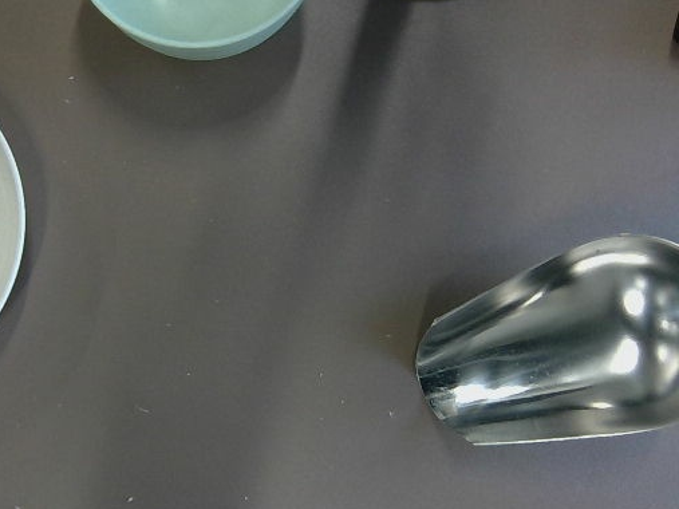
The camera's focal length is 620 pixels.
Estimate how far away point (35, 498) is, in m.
0.351
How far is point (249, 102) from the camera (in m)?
0.367
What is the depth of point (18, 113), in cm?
37.2
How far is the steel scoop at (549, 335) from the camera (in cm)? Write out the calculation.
True size: about 9.7 cm
Edges: (543, 261), (558, 440)
Apparent size = sqrt((558 - 543)^2 + (440 - 261)^2) = 180 px
Depth = focal length * true size / apparent size = 620 * 9.7 / 180 = 33.4 cm
